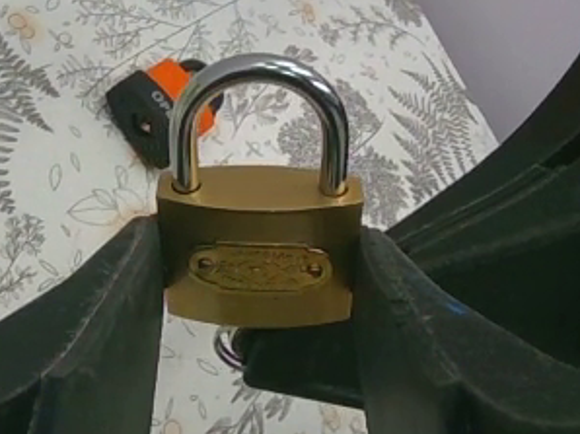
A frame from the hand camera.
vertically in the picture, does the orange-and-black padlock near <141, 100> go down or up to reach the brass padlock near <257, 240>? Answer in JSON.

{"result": "down"}

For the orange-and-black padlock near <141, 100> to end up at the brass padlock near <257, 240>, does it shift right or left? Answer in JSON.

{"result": "right"}

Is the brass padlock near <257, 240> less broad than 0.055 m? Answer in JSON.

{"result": true}

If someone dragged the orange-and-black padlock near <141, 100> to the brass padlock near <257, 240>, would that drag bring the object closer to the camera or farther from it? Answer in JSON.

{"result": "closer"}

